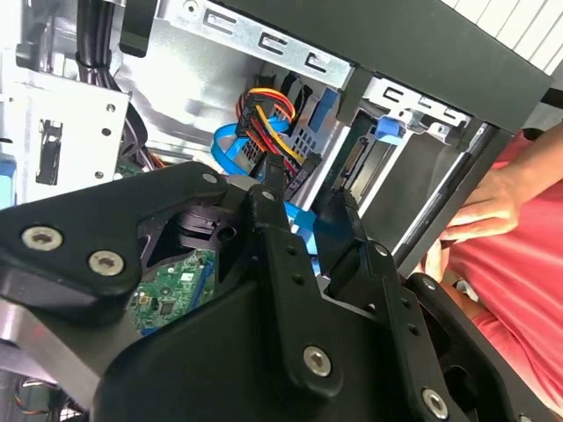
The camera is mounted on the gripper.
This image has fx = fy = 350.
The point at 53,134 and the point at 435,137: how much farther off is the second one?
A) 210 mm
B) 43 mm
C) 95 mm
C
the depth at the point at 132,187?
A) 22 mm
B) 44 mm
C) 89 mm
C
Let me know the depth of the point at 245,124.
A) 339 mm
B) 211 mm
B
